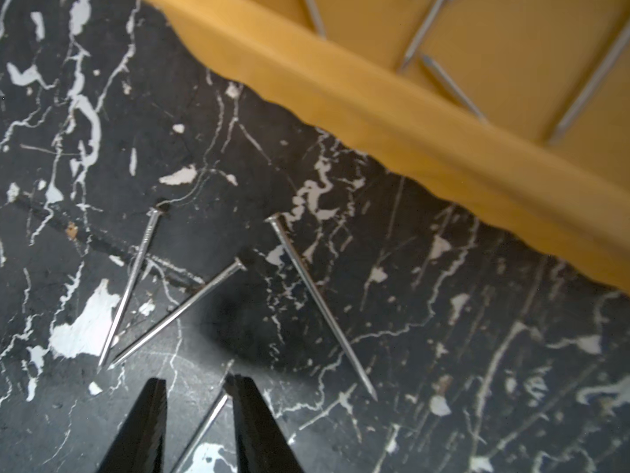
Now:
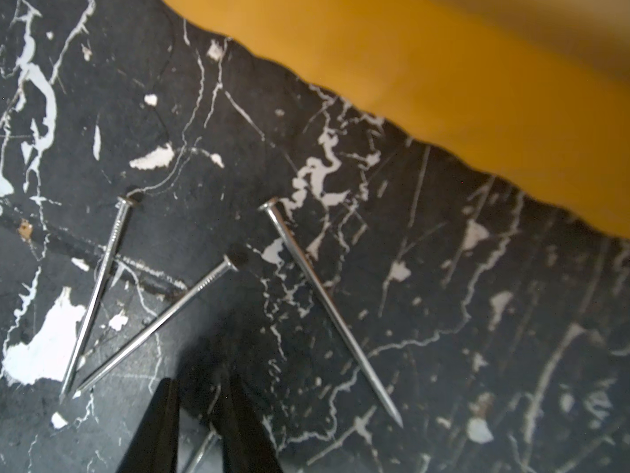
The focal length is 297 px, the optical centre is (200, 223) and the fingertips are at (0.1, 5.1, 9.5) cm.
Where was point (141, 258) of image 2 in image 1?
[167, 257]
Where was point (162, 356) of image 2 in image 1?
[182, 338]
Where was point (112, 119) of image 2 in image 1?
[146, 142]
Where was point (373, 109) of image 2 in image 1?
[357, 148]
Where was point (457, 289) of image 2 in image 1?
[424, 291]
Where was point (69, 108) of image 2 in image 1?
[111, 133]
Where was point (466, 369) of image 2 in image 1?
[430, 356]
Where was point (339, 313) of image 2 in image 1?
[328, 307]
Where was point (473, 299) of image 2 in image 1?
[437, 299]
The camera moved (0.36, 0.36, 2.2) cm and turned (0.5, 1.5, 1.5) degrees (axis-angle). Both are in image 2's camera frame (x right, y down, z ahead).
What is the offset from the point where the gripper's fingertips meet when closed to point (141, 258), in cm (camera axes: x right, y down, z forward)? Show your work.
Match in image 1: (167, 257)
Lens distortion: small
Corrected for the turn = (167, 257) rotated by (-0.5, -1.5, -1.5) degrees = (160, 261)
Parallax in x = 160 - 141 = 19 px
Pixels from centre = 160 - 200 = -40 px
Depth = (focal length · move right - pixels from centre · move ahead) / parallax = (297 · 0.36 - (-40) · 2.2) / 19 = (106.92 - (-88)) / 19 = 194.92 / 19 = 10.3 cm
Right of the camera = (x - centre x) · depth / focal length = (141 - 200) · 10.3 / 297 = -2.0 cm
Down from the camera = (y - centre y) · depth / focal length = (258 - 223) · 10.3 / 297 = 1.2 cm
Offset = (right, down, depth) - fingertips = (-2.0, 1.2, 10.3) - (0.1, 5.1, 9.5) = (-2.1, -3.9, 0.8) cm
Is that point where the fingertips would close? no
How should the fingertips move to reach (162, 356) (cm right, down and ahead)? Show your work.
Match in image 1: (182, 338)
Lens distortion: small
Corrected for the turn = (182, 338) rotated by (-0.5, -1.5, -1.5) degrees = (177, 342)
Parallax in x = 177 - 162 = 15 px
Pixels from centre = 177 - 200 = -23 px
Depth = (focal length · move right - pixels from centre · move ahead) / parallax = (297 · 0.36 - (-23) · 2.2) / 15 = (106.92 - (-50.6)) / 15 = 157.52 / 15 = 10.5 cm
Right of the camera ≈ -1.3 cm
Down from the camera ≈ 4.4 cm
Offset = (right, down, depth) - fingertips = (-1.3, 4.4, 10.5) - (0.1, 5.1, 9.5) = (-1.4, -0.7, 1.0) cm
Is that point where the fingertips would close? maybe
